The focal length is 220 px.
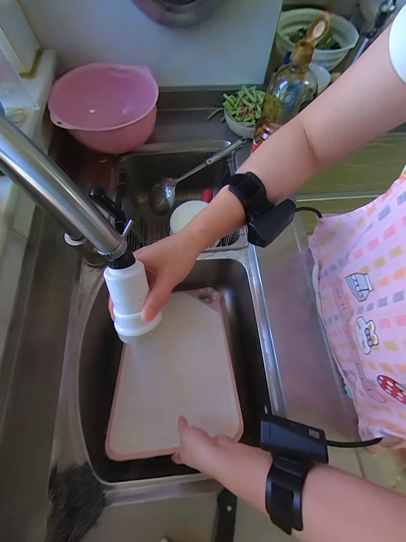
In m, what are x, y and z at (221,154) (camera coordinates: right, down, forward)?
(0.050, -0.320, 0.609)

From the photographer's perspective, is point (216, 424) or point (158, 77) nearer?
point (216, 424)

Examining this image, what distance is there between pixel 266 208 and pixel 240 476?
12.64 inches

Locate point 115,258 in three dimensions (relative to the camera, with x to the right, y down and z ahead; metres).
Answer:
(-0.080, -0.012, 0.204)

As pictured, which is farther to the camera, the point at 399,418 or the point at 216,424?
the point at 216,424

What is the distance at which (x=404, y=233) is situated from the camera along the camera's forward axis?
0.20m

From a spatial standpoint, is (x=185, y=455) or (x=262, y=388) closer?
(x=185, y=455)

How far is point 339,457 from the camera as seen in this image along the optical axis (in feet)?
1.23

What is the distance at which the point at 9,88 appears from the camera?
0.40 m

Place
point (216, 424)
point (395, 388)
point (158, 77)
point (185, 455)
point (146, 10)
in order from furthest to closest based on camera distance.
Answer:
point (158, 77)
point (146, 10)
point (216, 424)
point (185, 455)
point (395, 388)

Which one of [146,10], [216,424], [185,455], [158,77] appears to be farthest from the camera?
[158,77]

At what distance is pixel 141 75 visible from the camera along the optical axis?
55.3cm

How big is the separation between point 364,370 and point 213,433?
10.55 inches

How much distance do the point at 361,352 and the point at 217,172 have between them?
1.896 feet

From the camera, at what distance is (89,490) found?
33.7 cm

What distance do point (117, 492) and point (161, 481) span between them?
2.71 inches

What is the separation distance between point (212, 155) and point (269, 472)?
2.161ft

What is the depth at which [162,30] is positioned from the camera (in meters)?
0.49

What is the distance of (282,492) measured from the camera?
0.744 ft

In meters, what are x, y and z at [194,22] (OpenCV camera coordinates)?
(-0.019, -0.533, 0.476)

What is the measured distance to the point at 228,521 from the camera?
31.8 centimetres

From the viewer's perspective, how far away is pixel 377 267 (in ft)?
0.80

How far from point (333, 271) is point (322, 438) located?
23.7cm
